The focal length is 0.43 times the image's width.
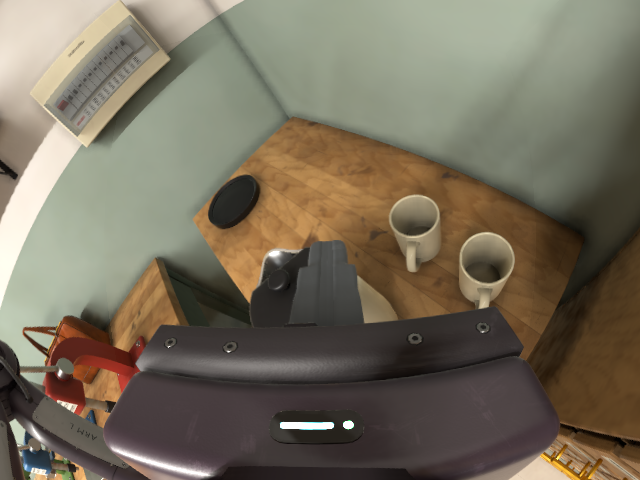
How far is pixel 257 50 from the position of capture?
65.4cm

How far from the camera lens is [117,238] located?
729 mm

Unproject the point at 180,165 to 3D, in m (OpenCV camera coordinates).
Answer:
(-0.442, -0.236, 0.772)

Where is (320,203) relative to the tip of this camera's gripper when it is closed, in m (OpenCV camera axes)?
(-0.004, -0.093, 0.466)

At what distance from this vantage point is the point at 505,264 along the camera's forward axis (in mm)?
341

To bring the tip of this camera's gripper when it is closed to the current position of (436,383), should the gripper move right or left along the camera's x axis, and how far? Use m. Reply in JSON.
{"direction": "right", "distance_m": 0.021}

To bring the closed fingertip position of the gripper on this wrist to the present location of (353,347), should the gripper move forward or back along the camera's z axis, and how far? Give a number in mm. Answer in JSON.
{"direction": "back", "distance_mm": 97}

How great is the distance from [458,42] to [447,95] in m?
0.108

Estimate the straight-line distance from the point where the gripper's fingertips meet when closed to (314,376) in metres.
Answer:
0.107

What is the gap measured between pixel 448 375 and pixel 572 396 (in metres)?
0.345

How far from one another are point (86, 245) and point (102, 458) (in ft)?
2.431

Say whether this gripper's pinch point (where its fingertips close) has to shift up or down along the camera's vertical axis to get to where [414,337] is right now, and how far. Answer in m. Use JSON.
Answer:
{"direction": "down", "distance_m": 0.017}

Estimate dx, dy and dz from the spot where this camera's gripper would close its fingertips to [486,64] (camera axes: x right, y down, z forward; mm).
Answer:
(221, -247, 108)

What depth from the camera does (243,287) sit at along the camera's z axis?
23.78 inches

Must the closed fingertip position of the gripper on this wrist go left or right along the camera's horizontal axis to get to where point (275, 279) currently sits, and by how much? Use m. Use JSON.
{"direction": "left", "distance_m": 0.050}

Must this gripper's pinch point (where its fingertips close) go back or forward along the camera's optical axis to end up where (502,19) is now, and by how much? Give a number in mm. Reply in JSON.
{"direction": "forward", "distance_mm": 33}

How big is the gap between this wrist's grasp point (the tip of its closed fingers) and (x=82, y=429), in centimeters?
35.4

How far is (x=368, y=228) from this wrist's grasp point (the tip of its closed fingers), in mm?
390

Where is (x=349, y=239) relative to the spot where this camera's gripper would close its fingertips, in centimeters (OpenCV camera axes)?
(5.4, -1.0, 38.4)

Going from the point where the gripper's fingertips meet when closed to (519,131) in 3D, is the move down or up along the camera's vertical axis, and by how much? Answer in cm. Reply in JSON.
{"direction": "up", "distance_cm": 17.3}
